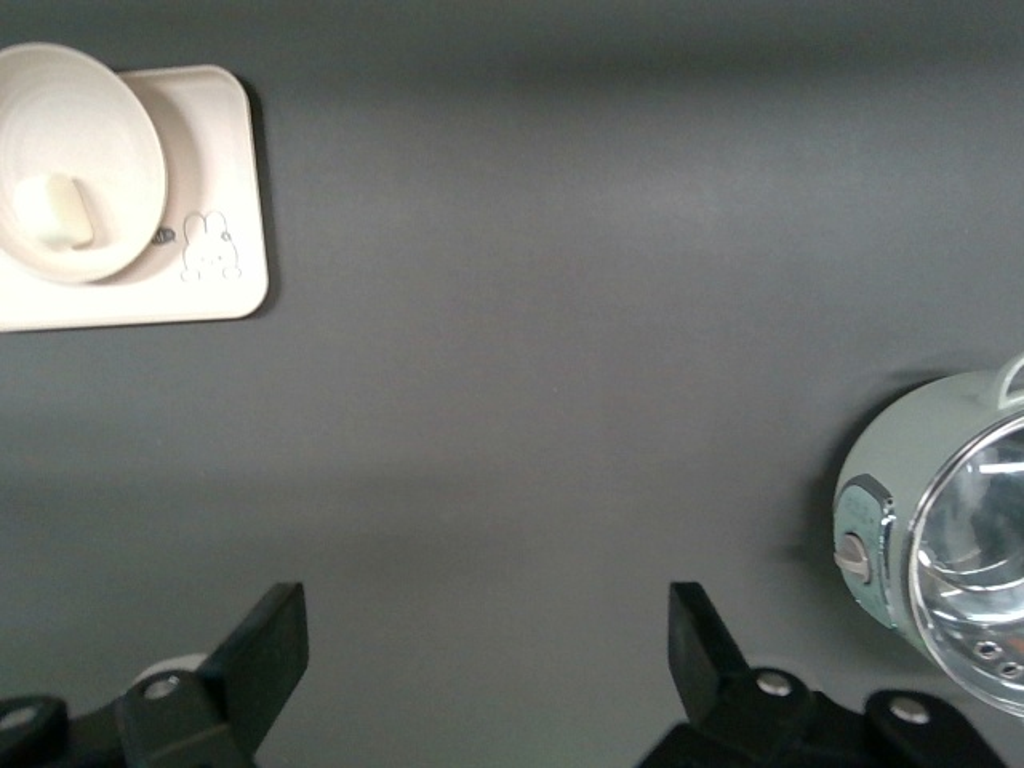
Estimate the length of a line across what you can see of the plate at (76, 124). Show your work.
Real size ≈ 19.7 cm
Edge pixels: (83, 53), (83, 280)
Size in the image = 280 - 53 = 227 px
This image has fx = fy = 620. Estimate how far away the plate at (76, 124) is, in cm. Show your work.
Depth = focal length · real size / size in the image = 620 · 19.7 / 227 = 53.8 cm
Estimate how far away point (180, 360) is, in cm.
59.2
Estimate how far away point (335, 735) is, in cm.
64.4
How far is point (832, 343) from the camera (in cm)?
54.8
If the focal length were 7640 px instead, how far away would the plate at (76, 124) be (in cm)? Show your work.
Depth = focal length · real size / size in the image = 7640 · 19.7 / 227 = 663.0 cm
